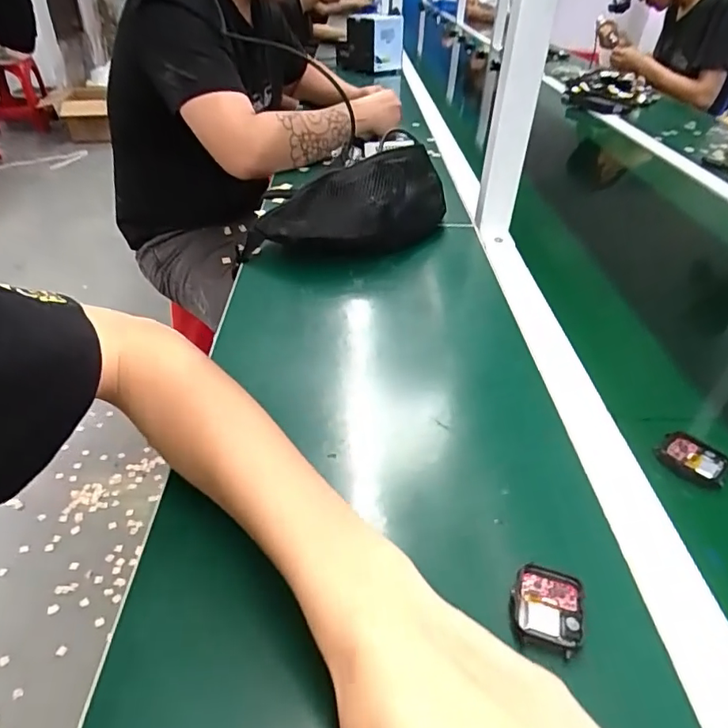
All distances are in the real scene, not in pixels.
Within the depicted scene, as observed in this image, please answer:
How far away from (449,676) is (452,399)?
1.500 feet

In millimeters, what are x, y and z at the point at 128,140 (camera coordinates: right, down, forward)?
(-462, -439, 1029)

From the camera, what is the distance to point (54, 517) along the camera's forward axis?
1202 mm

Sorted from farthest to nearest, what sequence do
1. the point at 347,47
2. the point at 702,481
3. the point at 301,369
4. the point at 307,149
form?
the point at 347,47 → the point at 307,149 → the point at 301,369 → the point at 702,481

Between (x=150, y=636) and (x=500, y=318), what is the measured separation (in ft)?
1.500

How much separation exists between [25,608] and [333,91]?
4.199ft

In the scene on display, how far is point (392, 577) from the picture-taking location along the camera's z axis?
25.4cm

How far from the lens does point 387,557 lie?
0.261 m

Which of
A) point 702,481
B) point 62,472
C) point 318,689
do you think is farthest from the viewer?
point 62,472

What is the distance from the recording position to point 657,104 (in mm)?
1356

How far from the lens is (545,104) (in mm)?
1352

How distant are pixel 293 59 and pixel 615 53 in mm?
1194

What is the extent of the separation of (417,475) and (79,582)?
81.2 centimetres

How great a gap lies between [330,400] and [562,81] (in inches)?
62.63

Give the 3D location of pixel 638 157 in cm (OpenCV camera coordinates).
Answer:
(97.5, -73.4, 185.8)

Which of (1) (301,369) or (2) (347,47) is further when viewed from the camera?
(2) (347,47)

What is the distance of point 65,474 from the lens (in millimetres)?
1293

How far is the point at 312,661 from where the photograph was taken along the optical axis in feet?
0.867

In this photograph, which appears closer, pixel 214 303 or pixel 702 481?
pixel 702 481

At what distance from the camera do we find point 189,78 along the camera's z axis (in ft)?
2.917

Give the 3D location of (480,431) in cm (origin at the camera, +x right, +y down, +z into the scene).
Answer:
(14.8, 8.6, 66.5)

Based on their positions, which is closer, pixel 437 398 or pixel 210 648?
pixel 210 648

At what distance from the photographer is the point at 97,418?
1415mm
